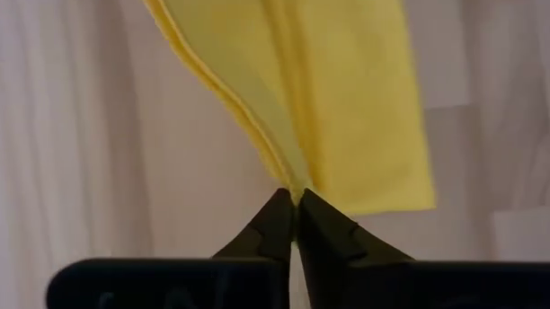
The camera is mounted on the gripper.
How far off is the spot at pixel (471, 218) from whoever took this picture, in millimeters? 207 millimeters
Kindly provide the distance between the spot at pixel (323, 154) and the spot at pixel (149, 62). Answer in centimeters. 14.7 centimeters
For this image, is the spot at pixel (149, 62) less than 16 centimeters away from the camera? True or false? false
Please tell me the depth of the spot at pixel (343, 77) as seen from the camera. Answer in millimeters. 204 millimeters
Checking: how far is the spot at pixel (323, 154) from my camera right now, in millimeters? 203 millimeters
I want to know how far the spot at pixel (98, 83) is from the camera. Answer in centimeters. 22.0 centimeters
